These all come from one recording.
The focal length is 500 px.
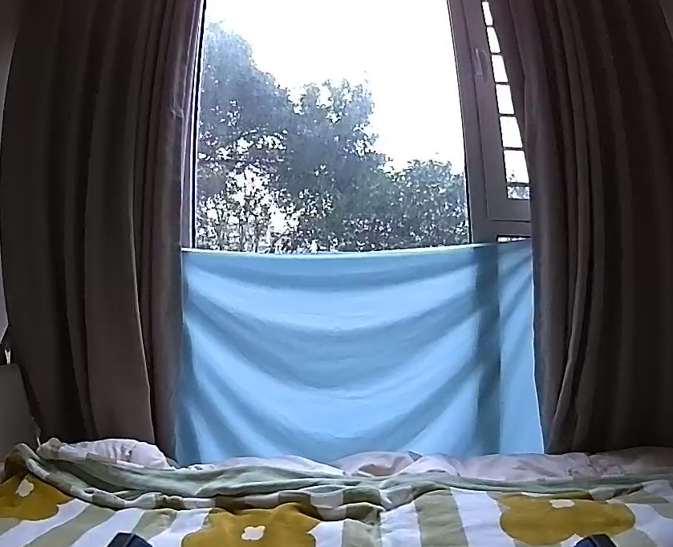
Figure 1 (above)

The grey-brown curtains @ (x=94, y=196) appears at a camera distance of 1.2 metres.
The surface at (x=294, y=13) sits 1.5 metres from the camera.
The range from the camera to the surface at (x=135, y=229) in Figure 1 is 1.2 metres.
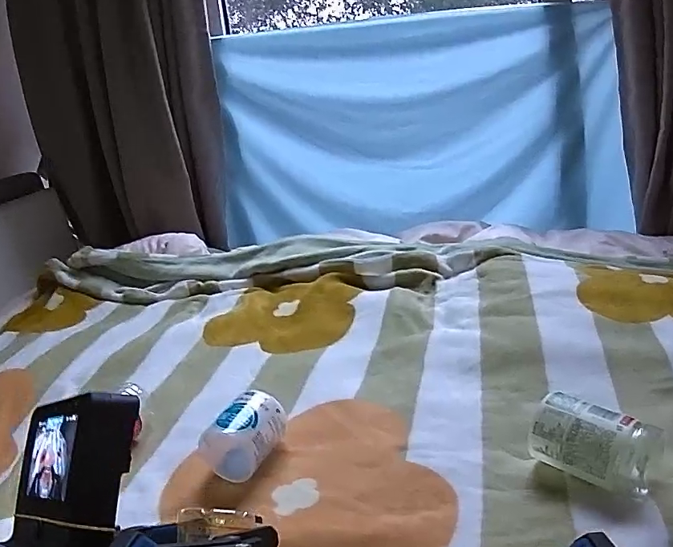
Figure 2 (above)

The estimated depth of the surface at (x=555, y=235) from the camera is 1.0 metres.
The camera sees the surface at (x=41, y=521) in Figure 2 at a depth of 0.2 metres.
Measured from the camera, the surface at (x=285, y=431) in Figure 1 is 1.4 metres away.
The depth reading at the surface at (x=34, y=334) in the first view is 1.2 metres.
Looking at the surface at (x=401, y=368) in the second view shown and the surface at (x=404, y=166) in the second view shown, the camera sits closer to the surface at (x=401, y=368) in the second view shown.
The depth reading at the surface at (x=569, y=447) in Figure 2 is 0.3 metres.
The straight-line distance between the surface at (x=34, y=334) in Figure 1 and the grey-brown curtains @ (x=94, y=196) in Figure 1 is 0.4 metres.
